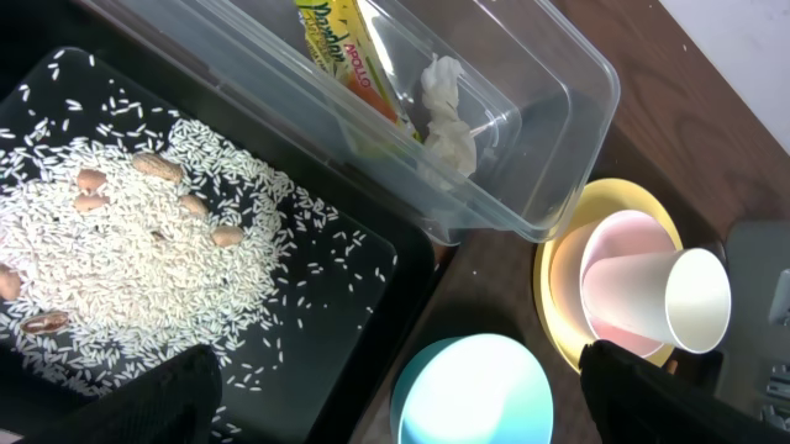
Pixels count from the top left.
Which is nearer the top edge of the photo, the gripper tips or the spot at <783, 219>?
The spot at <783, 219>
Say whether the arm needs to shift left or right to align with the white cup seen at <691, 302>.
Right
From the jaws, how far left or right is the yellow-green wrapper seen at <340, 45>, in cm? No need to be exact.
Left: 4 centimetres
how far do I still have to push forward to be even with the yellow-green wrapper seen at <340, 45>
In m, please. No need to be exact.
0.23 metres
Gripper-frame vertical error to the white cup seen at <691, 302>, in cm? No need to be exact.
Down: 12 centimetres
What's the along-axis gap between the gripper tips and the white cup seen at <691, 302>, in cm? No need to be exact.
18 centimetres
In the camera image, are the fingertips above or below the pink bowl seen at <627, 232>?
Below
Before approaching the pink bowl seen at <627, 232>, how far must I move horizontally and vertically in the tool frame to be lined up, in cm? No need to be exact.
Right: 20 centimetres and down: 8 centimetres
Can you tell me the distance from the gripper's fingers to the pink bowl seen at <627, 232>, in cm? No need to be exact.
31 centimetres
